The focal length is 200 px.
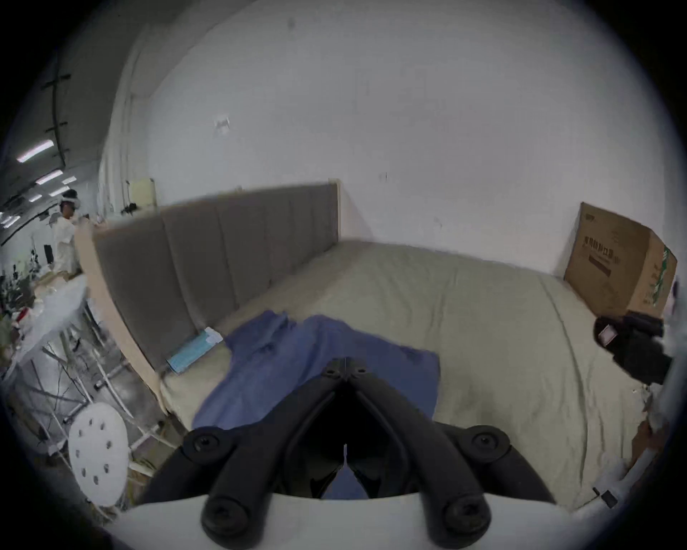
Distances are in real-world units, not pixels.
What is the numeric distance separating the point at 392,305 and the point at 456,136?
0.925 meters

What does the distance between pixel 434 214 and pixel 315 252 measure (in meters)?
0.668

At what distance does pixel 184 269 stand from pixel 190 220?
11.6 cm

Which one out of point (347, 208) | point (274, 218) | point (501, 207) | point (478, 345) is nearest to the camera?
point (478, 345)

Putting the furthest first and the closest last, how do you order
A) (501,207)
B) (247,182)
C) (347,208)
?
(247,182) > (347,208) > (501,207)

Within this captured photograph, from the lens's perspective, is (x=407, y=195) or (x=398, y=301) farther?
(x=407, y=195)

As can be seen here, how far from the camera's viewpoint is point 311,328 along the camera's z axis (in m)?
0.483

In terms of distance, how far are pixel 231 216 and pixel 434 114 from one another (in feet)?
3.488

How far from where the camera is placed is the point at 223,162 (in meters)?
1.386

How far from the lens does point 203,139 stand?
1363mm

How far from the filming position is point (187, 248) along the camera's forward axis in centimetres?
38.2

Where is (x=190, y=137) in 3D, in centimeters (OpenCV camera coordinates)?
(-163.2, -147.0, 141.8)

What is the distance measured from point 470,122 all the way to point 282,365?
4.195 feet

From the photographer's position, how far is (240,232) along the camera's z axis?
53.3 cm

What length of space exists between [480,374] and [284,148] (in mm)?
1511

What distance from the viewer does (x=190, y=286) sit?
1.338 ft

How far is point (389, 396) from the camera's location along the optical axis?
0.234ft

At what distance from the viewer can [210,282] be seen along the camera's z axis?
1.528 feet

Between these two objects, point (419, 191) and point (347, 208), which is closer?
point (419, 191)

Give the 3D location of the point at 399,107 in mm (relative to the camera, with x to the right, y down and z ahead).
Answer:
(295, -899, 816)

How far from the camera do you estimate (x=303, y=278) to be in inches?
30.03

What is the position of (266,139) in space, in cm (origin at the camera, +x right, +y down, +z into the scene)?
(-55.1, -97.0, 116.7)

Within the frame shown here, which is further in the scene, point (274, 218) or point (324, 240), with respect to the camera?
point (324, 240)
